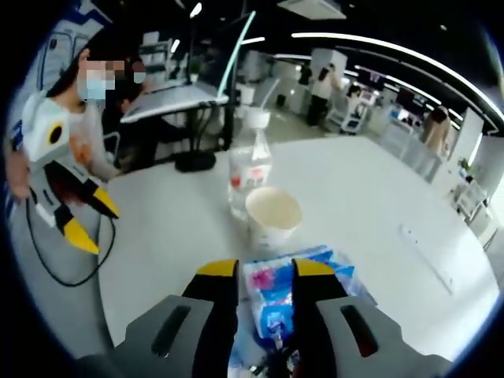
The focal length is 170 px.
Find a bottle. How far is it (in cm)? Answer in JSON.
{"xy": [250, 163], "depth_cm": 20.6}
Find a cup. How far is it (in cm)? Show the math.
Pixel: (273, 212)
Opposite edges: (248, 221), (301, 215)
Span in the image = √((301 − 248)² + (221 − 215)²) = 53 px
Physical span ≈ 6.4 cm
Distance = focal length × physical span ÷ span in the image = 170 × 6.4 ÷ 53 = 20.5 cm
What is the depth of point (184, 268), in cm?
19.4
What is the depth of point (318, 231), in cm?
27.5
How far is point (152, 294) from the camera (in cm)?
15.1
